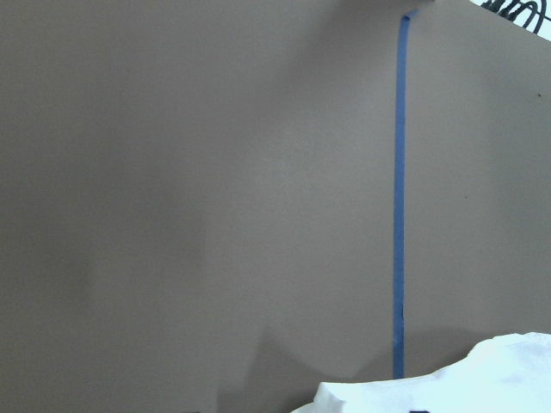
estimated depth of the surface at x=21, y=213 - 21.2 cm.
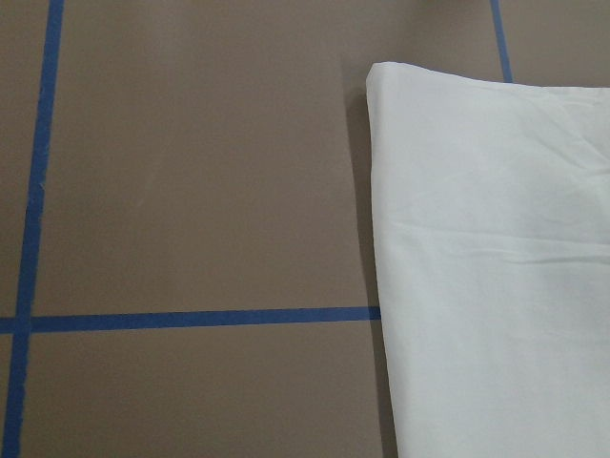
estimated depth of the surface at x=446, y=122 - 39.5 cm.
